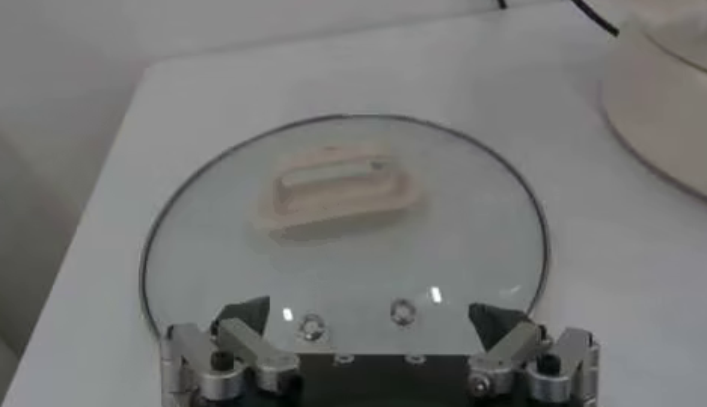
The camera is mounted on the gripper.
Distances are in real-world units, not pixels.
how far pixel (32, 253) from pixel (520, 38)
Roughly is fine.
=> Estimated: 76 centimetres.
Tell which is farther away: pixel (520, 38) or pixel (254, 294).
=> That would be pixel (520, 38).
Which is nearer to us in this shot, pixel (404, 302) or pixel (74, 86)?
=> The closer one is pixel (404, 302).
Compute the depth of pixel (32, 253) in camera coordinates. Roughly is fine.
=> Around 76 centimetres.
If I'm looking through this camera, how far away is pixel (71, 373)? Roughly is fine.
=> 29 centimetres from the camera.
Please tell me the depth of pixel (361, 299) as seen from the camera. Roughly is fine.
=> Around 31 centimetres.
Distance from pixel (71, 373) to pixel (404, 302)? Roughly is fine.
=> 20 centimetres or so.
